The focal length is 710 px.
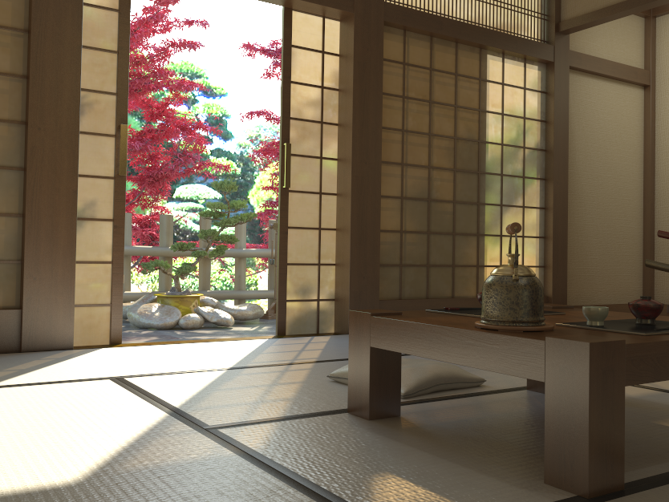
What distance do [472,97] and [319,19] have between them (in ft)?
4.62

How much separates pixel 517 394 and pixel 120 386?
5.16 ft

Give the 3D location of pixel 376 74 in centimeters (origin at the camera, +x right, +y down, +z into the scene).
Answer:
(30, -125, 500)

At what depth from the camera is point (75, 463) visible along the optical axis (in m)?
1.83

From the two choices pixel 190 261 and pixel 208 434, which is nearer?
pixel 208 434

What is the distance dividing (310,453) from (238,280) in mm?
5625

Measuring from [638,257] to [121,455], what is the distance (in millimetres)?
5935

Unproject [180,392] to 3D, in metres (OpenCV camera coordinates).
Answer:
(-0.59, 0.54, 2.76)

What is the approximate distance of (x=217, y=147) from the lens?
11.1m

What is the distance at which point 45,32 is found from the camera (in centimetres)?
386

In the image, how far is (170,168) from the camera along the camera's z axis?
24.2ft

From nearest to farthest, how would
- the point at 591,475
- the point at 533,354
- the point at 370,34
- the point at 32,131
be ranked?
the point at 591,475 < the point at 533,354 < the point at 32,131 < the point at 370,34

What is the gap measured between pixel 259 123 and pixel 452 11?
20.3 ft

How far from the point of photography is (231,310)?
6497mm

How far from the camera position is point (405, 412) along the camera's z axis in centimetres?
245

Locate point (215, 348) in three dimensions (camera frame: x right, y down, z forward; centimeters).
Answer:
(-67, 55, 405)

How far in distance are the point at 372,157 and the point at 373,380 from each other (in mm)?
2871

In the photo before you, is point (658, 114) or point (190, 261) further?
point (190, 261)

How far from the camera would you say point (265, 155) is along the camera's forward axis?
987 cm

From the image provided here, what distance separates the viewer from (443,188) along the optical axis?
5.45 meters

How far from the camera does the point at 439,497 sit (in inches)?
62.6

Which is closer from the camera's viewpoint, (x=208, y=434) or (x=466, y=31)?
(x=208, y=434)

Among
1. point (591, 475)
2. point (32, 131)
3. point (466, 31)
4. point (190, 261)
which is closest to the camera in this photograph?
point (591, 475)
